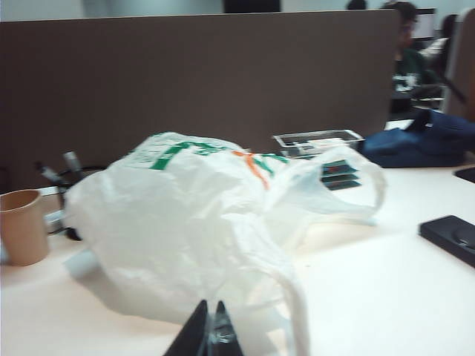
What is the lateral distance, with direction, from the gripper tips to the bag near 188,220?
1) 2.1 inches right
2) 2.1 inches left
2) 2.1 inches left
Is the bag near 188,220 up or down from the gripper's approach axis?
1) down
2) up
1) down
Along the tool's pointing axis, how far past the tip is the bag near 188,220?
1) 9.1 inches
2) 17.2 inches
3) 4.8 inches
1) 9.1 inches
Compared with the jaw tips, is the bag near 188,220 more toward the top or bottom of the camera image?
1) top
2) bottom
1) top
